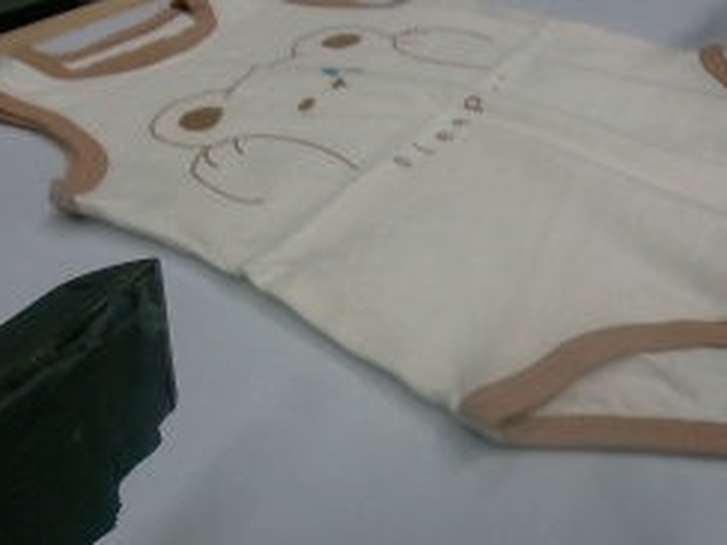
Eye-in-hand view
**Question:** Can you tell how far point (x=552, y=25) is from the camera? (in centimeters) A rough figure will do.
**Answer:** about 37 cm

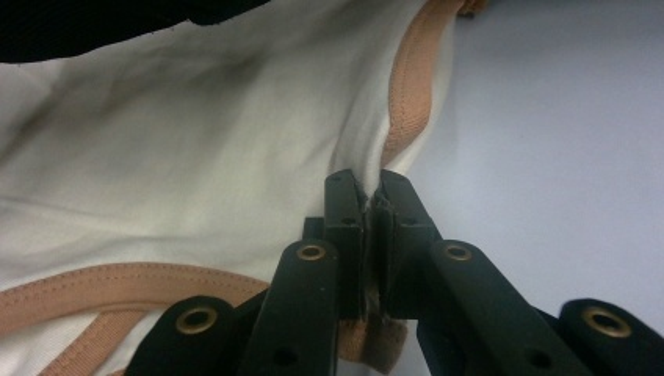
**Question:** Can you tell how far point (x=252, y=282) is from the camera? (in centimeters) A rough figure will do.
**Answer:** about 10 cm

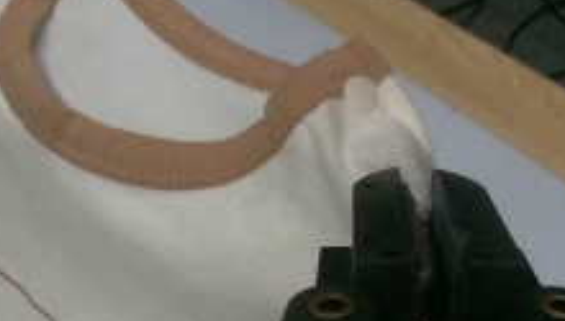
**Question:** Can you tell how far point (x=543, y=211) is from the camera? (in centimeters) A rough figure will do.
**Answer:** about 29 cm

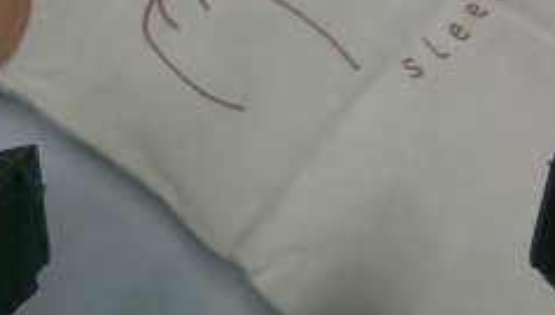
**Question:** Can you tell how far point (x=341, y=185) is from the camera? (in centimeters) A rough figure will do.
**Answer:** about 14 cm

